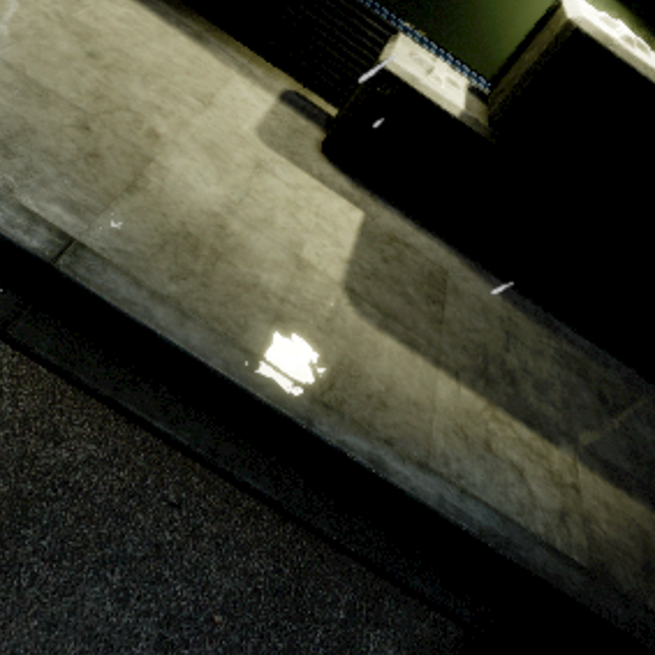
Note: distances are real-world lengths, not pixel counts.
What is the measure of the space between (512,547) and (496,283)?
3.11 metres

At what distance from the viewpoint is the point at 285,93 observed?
7376 mm

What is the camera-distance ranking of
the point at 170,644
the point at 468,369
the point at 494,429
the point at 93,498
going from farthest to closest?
the point at 468,369 → the point at 494,429 → the point at 93,498 → the point at 170,644

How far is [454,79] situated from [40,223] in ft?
13.6

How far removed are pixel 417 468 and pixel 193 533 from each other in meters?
1.52

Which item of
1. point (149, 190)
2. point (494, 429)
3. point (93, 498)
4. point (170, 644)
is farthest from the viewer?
point (494, 429)

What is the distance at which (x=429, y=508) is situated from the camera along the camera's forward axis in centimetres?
433

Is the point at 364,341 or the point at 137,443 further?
the point at 364,341

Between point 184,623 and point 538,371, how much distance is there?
402 centimetres

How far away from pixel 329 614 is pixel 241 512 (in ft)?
2.24

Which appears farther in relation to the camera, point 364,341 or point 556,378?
point 556,378

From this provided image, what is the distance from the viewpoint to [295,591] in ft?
12.2

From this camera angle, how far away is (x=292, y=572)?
3777mm

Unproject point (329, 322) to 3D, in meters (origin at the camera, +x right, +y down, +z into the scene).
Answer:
(0.00, -0.02, 5.07)

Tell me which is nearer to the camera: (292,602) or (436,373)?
(292,602)

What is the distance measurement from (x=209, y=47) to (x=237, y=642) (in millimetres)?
5627

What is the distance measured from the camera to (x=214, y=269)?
473 cm

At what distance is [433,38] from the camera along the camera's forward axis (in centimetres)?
749

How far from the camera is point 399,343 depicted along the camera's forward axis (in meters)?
5.40

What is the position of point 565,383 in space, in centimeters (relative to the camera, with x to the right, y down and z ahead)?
(193, 48, 649)

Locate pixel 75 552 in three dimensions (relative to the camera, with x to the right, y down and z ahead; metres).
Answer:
(-1.13, 1.01, 3.12)

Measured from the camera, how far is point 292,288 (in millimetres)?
5102

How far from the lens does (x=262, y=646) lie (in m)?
3.37
